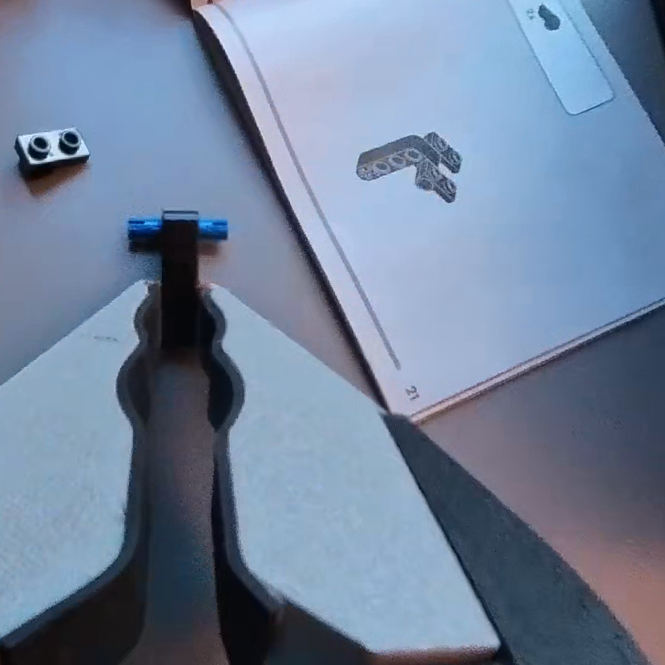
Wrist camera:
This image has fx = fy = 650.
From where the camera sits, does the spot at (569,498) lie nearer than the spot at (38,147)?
No

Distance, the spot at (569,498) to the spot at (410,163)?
The distance separating the spot at (569,498) and the spot at (410,163) is roughly 91 mm.

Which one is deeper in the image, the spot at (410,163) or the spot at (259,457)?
Of the spot at (259,457) and the spot at (410,163), the more remote from the camera is the spot at (410,163).

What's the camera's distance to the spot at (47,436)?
The distance between the lens and the spot at (47,436) is 83 mm.

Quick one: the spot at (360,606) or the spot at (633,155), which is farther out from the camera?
As for the spot at (633,155) and the spot at (360,606), the farther away is the spot at (633,155).

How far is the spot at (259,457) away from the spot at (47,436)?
A straight line from the spot at (259,457) to the spot at (47,436) would be 30 mm long.

